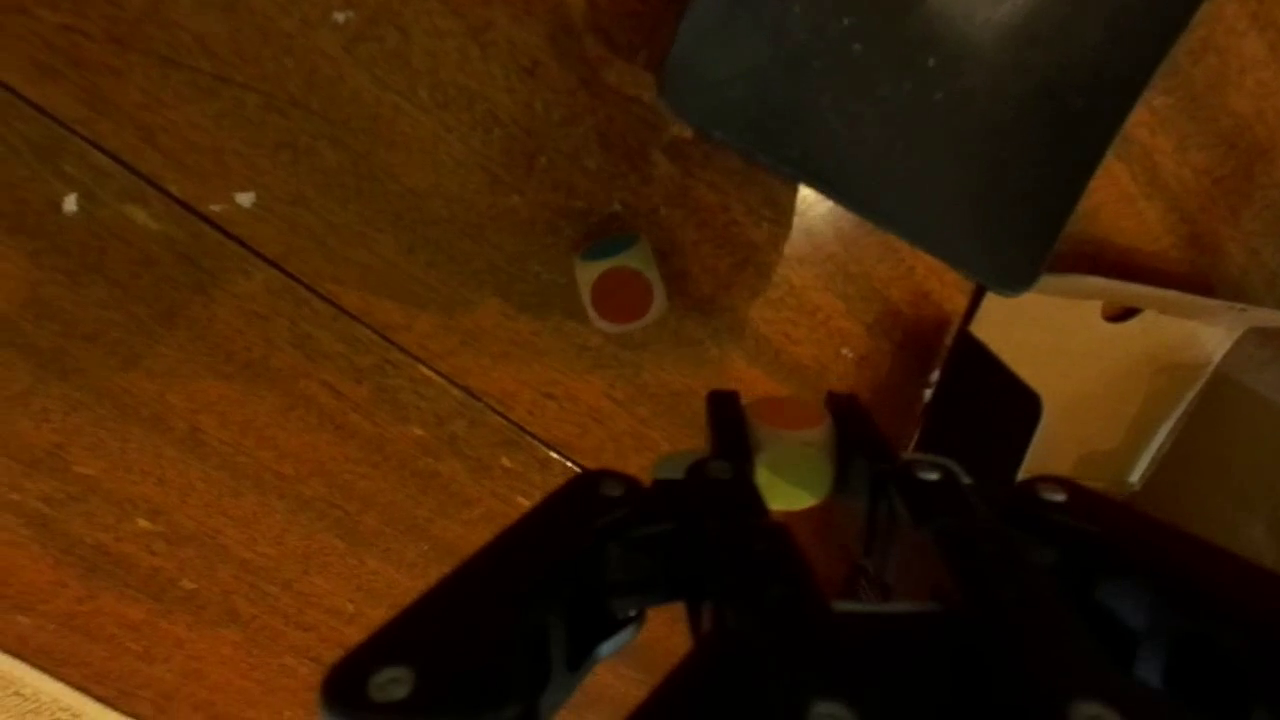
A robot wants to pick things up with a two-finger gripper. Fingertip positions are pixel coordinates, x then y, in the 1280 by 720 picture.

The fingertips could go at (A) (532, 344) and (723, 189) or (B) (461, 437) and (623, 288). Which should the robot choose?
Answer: A

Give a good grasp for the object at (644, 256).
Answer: [[543, 294], [695, 242]]

